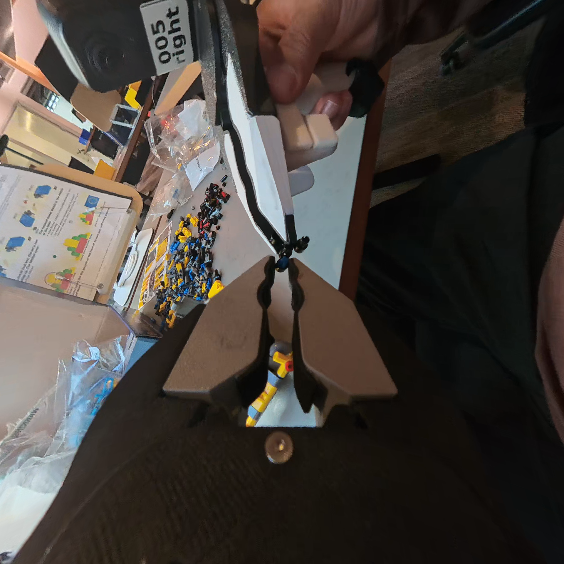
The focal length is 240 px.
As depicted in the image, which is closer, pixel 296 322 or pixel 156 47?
pixel 296 322

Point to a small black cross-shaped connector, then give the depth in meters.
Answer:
(297, 244), 0.140 meters

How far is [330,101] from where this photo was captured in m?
0.17

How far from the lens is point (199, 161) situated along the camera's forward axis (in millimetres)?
479

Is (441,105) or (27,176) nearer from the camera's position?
(27,176)

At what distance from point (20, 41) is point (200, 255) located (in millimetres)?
7049

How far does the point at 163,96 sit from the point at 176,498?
98.8cm

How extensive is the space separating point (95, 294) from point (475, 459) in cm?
65.9

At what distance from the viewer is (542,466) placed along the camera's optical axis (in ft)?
0.60

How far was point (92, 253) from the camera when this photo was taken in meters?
0.55

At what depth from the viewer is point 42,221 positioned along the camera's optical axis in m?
0.53

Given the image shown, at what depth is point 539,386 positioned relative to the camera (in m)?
0.19

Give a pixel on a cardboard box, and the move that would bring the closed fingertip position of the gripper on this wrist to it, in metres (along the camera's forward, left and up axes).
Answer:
[45,329], offset (0.315, 0.466, -0.109)

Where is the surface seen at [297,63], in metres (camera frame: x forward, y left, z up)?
(0.130, -0.009, 0.120)

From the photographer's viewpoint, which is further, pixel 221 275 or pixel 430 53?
pixel 430 53

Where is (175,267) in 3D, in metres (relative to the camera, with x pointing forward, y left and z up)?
(0.438, 0.196, 0.027)

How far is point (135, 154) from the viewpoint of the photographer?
1.76 m

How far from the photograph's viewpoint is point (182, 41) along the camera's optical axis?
161mm

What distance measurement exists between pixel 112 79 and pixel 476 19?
282 mm
